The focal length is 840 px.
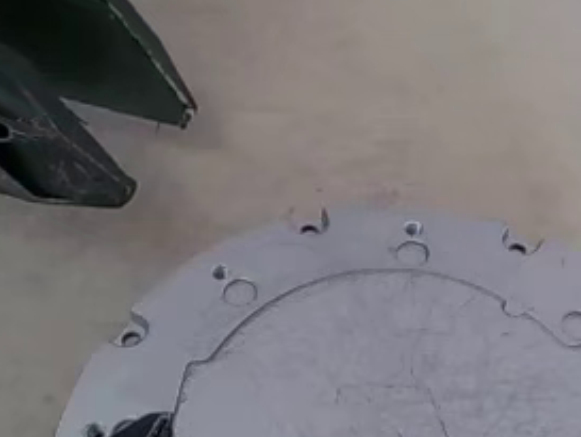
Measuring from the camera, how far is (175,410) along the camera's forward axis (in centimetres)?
10.1

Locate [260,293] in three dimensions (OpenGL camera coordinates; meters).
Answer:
(-0.004, -0.010, -0.114)

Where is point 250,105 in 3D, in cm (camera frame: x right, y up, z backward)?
(-1.0, 2.8, -21.9)

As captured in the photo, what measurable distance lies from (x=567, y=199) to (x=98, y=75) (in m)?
0.11

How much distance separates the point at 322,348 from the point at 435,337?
15 millimetres

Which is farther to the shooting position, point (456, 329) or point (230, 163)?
point (230, 163)

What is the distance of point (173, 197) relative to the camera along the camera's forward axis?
0.20 metres

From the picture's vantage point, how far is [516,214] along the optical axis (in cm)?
19.5

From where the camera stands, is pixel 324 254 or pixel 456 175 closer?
pixel 324 254

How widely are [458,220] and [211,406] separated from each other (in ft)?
0.15

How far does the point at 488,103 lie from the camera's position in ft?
0.72

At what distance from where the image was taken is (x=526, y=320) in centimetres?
10.9

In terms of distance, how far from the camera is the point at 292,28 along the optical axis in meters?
0.24

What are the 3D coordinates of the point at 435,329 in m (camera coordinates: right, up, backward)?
(0.019, -0.014, -0.108)

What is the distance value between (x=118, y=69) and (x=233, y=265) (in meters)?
0.09

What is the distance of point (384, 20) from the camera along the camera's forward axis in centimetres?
24.3

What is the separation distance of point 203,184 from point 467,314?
105 mm

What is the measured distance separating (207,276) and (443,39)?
0.14 metres

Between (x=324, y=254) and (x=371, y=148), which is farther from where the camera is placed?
(x=371, y=148)

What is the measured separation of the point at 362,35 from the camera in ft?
0.78

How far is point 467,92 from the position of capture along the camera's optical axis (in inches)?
8.78
